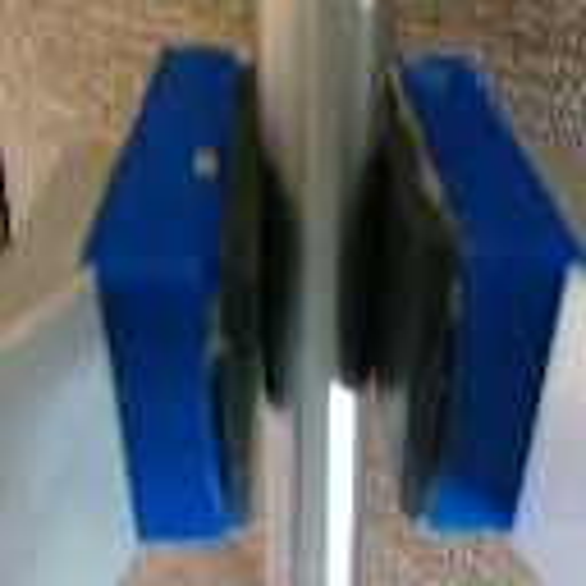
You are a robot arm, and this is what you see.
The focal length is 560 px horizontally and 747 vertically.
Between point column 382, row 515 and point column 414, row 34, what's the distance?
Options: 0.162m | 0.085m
0.162m
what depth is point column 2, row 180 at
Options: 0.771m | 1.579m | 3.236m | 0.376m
0.376m
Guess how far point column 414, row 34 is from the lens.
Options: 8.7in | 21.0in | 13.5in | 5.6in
8.7in
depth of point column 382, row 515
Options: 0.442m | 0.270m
0.270m
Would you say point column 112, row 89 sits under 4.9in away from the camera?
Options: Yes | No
No
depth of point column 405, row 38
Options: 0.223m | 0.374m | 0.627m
0.223m
